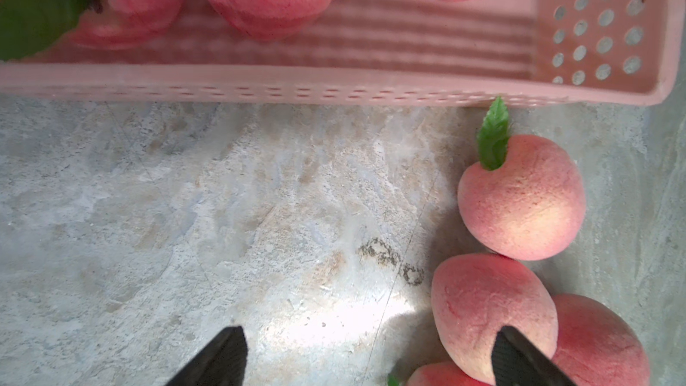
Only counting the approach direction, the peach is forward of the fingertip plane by 5.4 cm.
